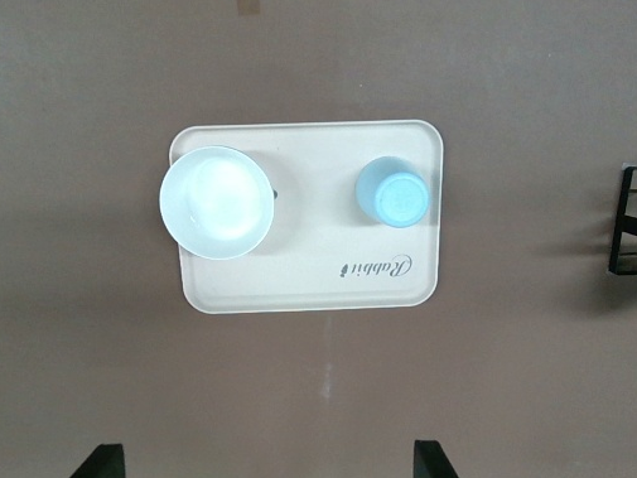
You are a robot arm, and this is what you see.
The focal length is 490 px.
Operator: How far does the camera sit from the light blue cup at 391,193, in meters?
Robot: ~0.483 meters.
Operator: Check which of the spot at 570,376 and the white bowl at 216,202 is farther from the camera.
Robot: The spot at 570,376.
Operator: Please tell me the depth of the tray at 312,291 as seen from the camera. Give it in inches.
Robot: ~23.5 inches.
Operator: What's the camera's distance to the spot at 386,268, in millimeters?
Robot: ~596 millimeters.
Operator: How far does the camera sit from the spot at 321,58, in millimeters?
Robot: ~541 millimeters.
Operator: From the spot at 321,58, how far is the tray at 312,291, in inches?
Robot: ~10.5 inches.
